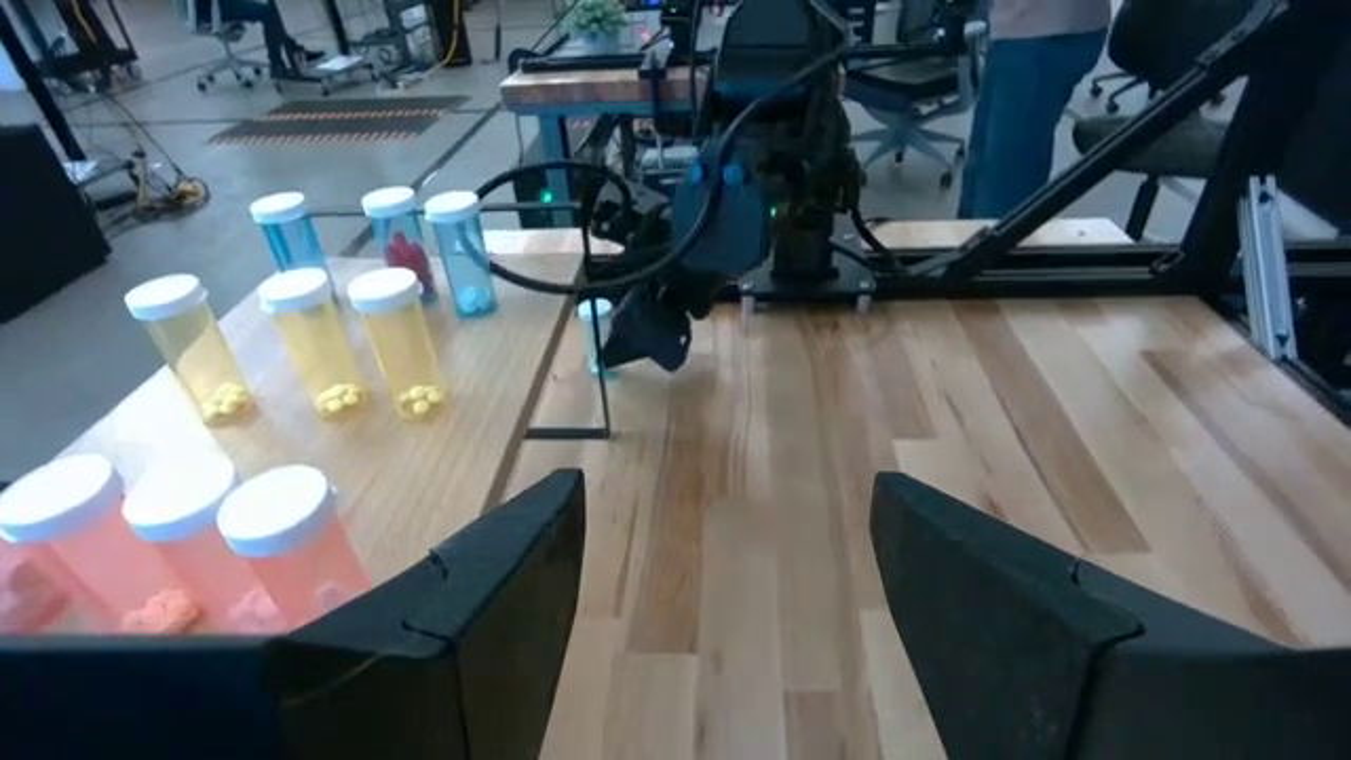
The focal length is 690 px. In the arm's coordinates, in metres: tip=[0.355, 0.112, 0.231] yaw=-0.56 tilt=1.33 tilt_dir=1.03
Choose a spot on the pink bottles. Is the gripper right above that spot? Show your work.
Pink bottles: at (201, 554)
Spot straight below the gripper: below the image
Gap right in the image ≈ -0.142 m
Gap up in the image ≈ 0.043 m
Image right, in the arm's axes = (cos(yaw), sin(yaw)) = (cos(-0.56), sin(-0.56)) = (0.847, -0.531)
Image up, in the arm's axes = (-sin(yaw), cos(yaw)) = (0.531, 0.847)
Move = gap right * image right + gap up * image up = -0.142 * (0.847, -0.531) + 0.043 * (0.531, 0.847) = (-0.097, 0.112) m
Goal = tip + move = (0.355, 0.112) + (-0.097, 0.112) = (0.258, 0.224) m
Distance to move = sqrt((-0.097)^2 + 0.112^2) = 0.148 m
Lined up (within 0.02 m)? 0.148 >= 0.02, so no
